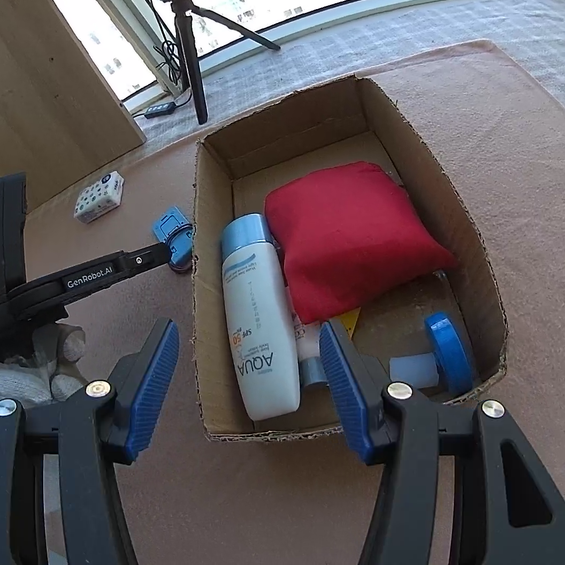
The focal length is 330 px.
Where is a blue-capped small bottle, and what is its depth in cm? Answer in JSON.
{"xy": [444, 357], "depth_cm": 13.0}
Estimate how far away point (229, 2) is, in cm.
45.6
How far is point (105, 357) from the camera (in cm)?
29.4
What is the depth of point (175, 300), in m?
0.293
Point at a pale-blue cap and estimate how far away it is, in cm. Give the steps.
Location: (246, 233)
Edges: (220, 242), (267, 225)
Span in the image = √((267 - 220)² + (242 - 225)²) = 50 px
Actual span ≈ 3.8 cm
Depth = focal length · actual span / span in the image = 330 · 3.8 / 50 = 25.1 cm
